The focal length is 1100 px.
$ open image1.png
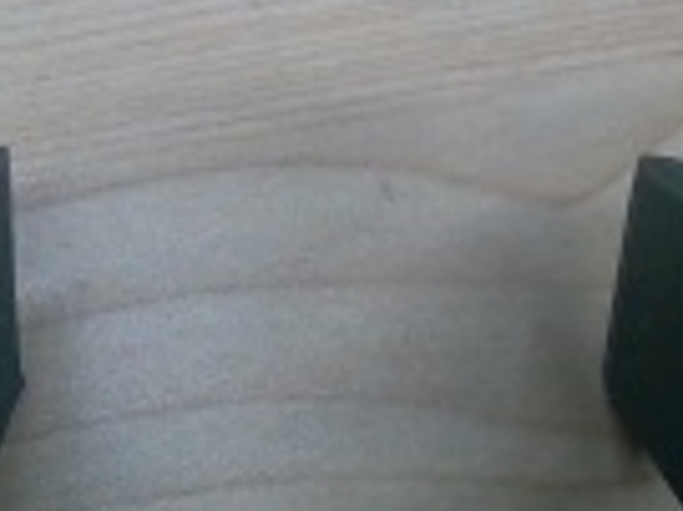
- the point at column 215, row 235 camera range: 11.4 cm
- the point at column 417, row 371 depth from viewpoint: 11.0 cm
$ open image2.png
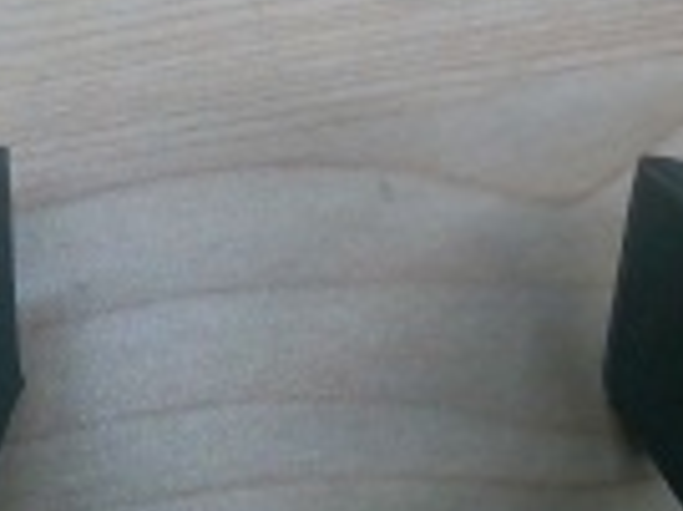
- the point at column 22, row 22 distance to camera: 12.3 cm
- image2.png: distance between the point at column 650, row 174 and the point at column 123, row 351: 5.1 cm
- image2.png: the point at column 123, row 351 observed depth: 10.7 cm
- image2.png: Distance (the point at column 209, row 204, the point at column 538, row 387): 3.8 cm
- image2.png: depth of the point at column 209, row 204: 11.5 cm
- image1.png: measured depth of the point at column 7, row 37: 12.2 cm
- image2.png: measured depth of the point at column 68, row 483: 10.1 cm
